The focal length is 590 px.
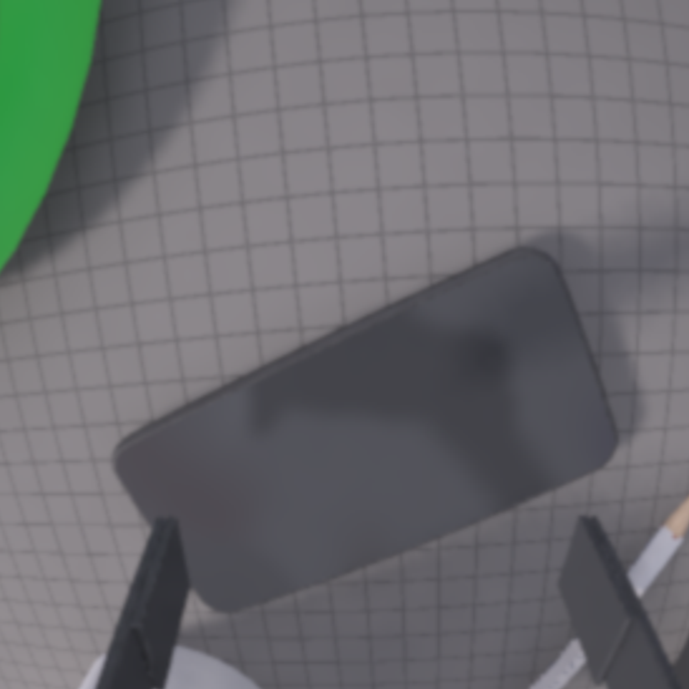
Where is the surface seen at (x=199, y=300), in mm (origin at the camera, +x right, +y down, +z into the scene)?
(-40, -13, 161)

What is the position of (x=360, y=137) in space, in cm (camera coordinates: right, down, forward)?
(0.4, -5.4, 14.8)

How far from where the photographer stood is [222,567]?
0.171 meters

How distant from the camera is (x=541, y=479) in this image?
15.9cm

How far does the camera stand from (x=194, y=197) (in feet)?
0.506

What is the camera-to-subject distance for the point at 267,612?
0.184 metres

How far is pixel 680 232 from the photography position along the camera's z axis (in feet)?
0.486

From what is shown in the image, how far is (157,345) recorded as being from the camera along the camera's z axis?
0.164 m

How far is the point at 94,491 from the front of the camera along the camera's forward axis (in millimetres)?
177

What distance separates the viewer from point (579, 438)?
15.5 cm
